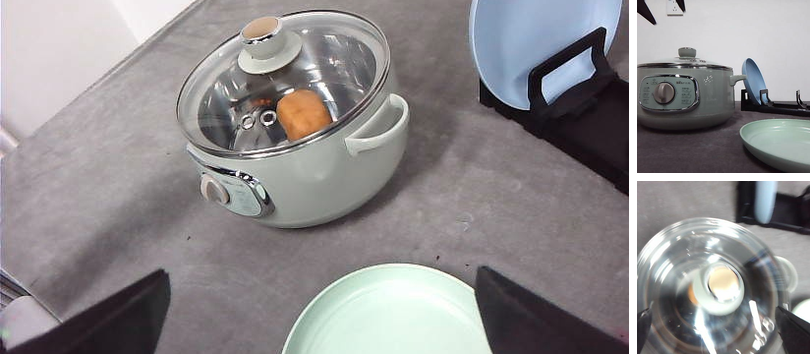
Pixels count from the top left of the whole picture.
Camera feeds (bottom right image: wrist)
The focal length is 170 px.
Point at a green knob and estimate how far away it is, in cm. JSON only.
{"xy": [722, 284], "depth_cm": 20.8}
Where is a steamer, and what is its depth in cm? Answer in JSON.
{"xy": [704, 290], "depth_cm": 21.1}
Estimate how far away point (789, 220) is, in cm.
49.0
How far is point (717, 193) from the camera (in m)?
0.48
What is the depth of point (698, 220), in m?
0.28
